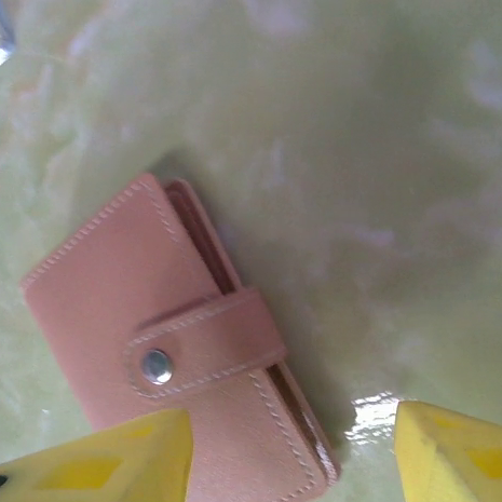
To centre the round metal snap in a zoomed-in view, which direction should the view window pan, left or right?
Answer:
Left.
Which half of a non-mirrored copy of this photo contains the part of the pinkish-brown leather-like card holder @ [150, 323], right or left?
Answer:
Left.
